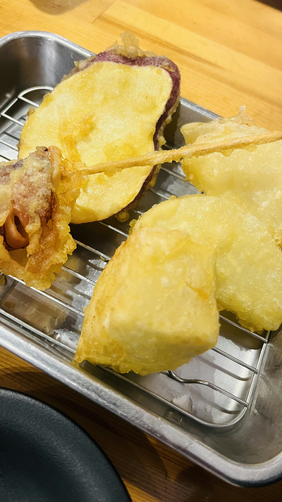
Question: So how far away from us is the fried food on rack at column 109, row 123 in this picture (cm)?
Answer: About 20.8 centimeters

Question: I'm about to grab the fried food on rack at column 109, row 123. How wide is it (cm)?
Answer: About 6.3 centimeters

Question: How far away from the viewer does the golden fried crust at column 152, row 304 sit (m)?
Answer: About 0.151 meters

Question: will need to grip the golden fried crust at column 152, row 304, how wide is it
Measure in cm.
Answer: About 6.0 centimeters

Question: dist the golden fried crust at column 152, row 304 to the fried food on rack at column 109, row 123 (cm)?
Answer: About 10.3 centimeters

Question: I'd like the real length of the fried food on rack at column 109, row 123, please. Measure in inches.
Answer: About 3.8 inches

